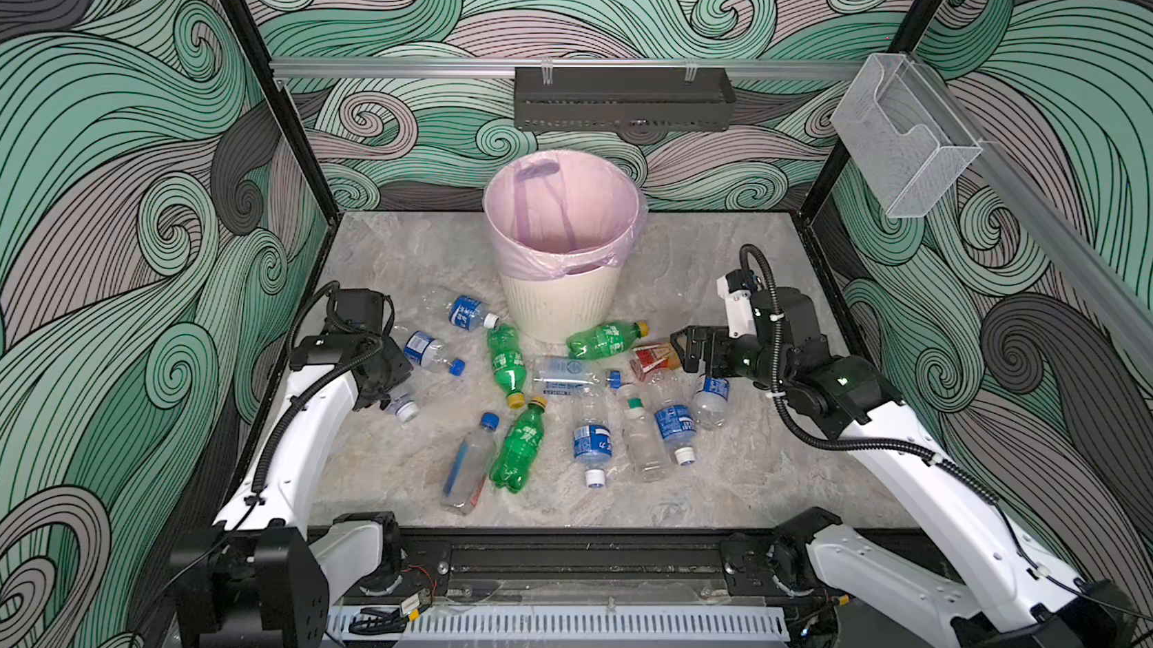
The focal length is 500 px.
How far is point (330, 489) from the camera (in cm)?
82.4
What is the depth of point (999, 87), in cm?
75.1
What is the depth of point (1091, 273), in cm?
59.9
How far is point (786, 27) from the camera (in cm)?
92.6
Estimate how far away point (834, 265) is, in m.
1.18
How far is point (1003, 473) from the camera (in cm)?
74.8
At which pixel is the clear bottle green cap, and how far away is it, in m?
(646, 451), 0.869 m
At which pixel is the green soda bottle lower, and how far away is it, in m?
(522, 444), 0.814 m
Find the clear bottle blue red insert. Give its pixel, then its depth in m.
(465, 478), 0.835 m
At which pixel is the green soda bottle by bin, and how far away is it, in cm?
(607, 338), 94.6 cm
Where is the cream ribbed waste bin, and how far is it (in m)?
(548, 311), 0.905 m
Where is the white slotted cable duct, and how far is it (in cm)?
(493, 622), 71.2 cm
